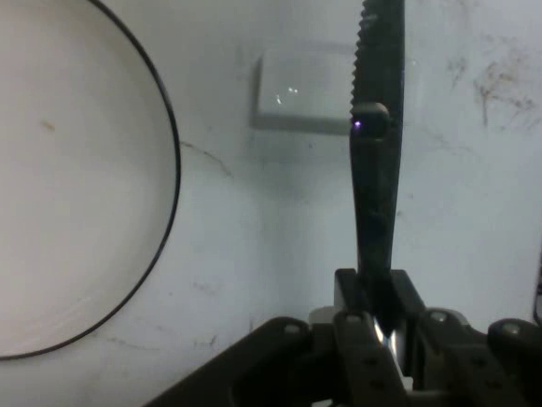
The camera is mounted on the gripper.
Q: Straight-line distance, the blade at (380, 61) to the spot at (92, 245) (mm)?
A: It's about 180 mm.
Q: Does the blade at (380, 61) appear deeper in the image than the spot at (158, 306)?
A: no
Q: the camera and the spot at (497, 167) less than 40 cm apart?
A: yes
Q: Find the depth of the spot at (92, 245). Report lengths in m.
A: I'd say 0.278 m.
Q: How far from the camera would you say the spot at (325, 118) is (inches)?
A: About 10.2 in from the camera.
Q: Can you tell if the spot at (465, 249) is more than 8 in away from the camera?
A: yes
